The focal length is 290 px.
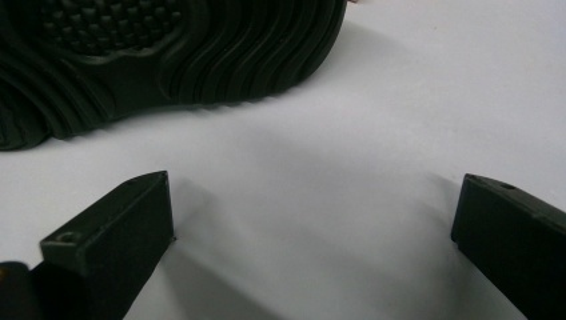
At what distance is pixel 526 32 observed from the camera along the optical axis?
0.14m

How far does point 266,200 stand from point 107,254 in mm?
54

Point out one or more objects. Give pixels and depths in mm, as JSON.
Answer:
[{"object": "ribbed sole", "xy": [166, 54], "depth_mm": 98}]

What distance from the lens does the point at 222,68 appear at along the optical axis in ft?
0.35

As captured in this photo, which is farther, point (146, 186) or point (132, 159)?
point (132, 159)

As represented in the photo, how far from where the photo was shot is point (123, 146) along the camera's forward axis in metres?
0.11

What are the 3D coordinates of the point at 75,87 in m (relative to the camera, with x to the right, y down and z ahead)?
(-0.069, -0.024, 0.097)

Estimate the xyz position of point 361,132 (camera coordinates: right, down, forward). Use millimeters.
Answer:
(31, -11, 115)

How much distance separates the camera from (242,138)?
0.374 ft

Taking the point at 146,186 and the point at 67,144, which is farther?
the point at 67,144

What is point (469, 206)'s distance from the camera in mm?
77

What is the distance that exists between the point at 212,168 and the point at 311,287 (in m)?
0.05

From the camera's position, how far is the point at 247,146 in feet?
0.37

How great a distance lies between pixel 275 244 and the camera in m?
0.10

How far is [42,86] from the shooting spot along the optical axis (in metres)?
0.09

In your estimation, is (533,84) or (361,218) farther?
(533,84)

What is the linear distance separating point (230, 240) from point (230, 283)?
1.3 centimetres

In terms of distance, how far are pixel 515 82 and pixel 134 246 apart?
0.16m
